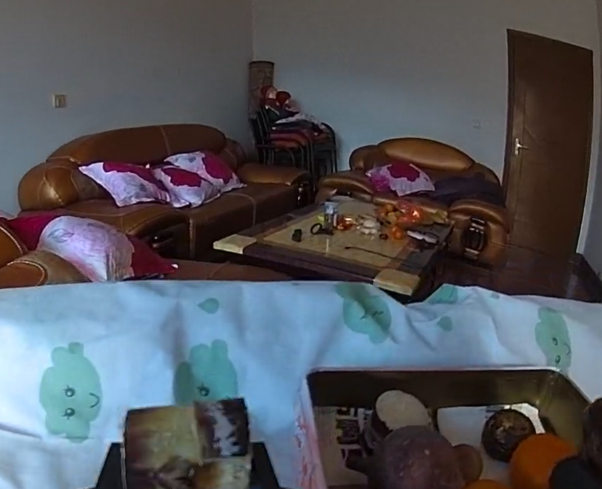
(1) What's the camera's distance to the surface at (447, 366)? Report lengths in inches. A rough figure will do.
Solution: 11
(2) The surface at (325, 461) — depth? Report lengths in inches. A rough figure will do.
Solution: 9
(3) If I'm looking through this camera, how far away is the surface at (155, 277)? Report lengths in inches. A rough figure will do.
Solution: 57
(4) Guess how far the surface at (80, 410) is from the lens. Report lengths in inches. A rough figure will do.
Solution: 9
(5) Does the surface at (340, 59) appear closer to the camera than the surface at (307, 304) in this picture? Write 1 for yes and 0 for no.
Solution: 0
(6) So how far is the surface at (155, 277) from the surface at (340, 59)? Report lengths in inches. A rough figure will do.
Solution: 141
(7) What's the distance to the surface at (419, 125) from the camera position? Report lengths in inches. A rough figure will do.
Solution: 164
